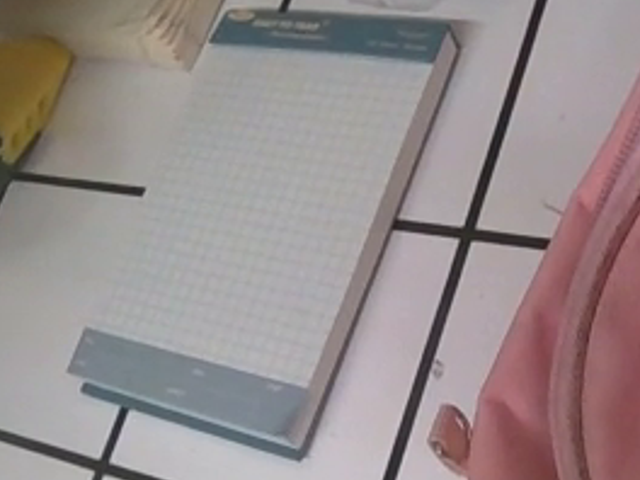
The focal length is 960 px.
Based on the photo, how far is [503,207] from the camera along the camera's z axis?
0.294 metres

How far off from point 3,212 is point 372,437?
0.190m

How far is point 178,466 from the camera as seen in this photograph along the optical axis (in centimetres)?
29.9

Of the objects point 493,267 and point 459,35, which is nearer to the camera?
point 493,267

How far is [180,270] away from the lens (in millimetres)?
325

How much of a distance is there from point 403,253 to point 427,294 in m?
0.018

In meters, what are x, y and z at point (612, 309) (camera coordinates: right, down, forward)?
(0.061, 0.014, 0.197)

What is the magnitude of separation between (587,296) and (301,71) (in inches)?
6.69

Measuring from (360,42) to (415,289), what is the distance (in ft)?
0.306

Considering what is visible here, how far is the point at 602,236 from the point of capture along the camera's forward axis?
8.04 inches

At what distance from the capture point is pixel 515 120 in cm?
30.7

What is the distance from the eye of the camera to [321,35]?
1.128 ft

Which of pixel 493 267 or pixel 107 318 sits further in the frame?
pixel 107 318

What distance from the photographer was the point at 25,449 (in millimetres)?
327

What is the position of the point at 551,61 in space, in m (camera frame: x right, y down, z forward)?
(0.074, -0.056, 0.311)

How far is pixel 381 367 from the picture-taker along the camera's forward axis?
0.286 meters

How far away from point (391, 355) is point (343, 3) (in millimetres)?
142

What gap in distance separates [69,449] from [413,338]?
12.5 cm

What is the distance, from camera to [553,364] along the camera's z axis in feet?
0.644

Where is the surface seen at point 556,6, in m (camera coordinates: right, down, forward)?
(0.077, -0.075, 0.321)
